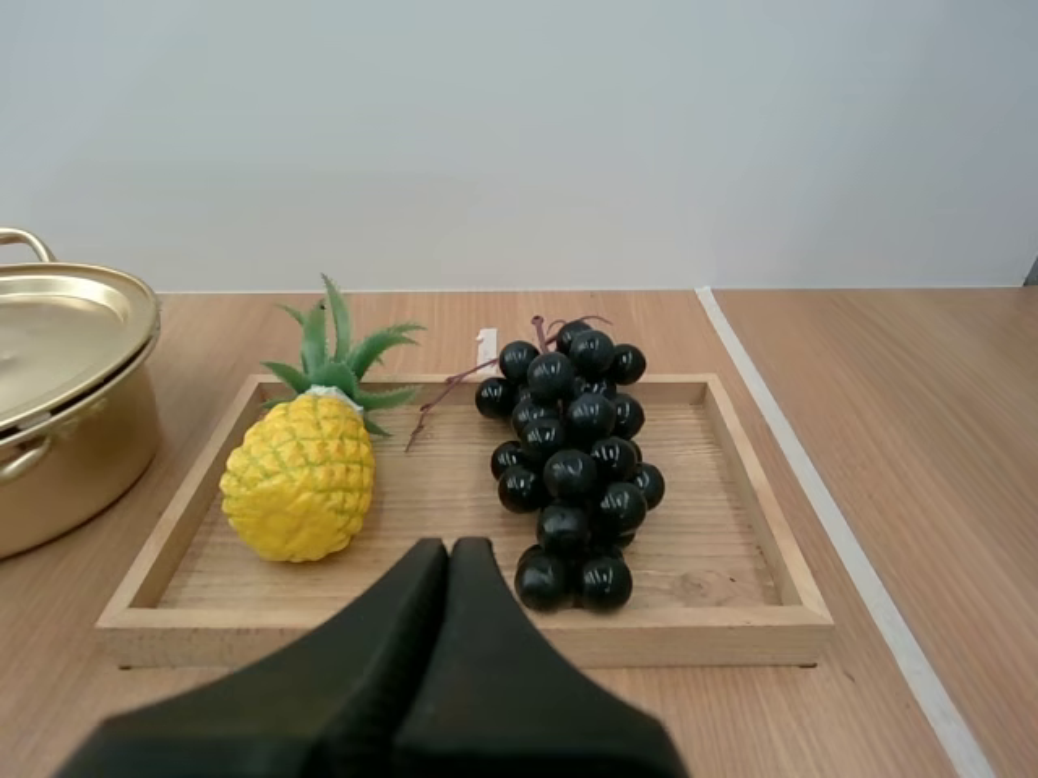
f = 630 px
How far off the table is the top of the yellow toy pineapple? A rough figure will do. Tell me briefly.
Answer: It reaches 3 in.
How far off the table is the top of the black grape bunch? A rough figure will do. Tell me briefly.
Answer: Its top is 3 in up.
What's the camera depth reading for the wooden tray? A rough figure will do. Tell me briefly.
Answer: Maybe 10 in.
